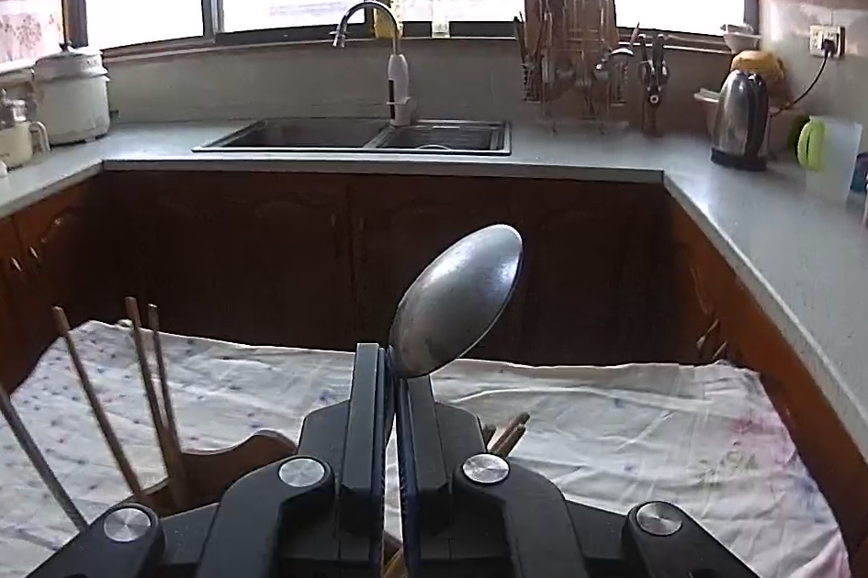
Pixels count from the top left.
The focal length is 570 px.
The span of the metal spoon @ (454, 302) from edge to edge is 1.8 cm.
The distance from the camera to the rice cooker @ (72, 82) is 159.7 cm.
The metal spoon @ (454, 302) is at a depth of 10.6 cm.
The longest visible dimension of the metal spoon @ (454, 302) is 3.8 cm.
